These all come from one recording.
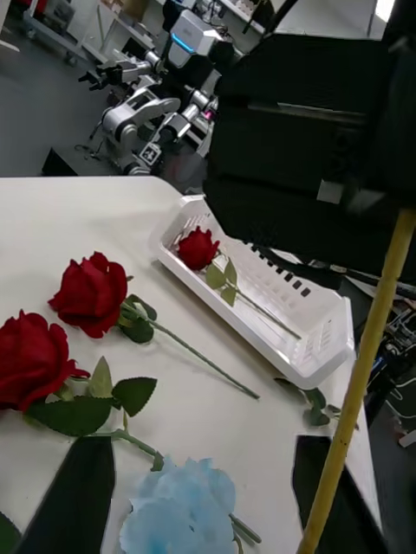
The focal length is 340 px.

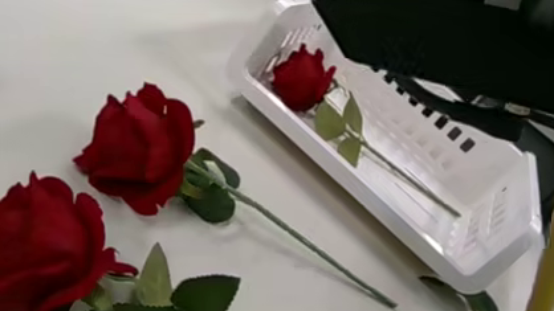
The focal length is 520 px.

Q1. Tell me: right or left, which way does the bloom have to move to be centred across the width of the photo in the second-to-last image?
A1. Right.

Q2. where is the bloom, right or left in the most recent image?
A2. Left.

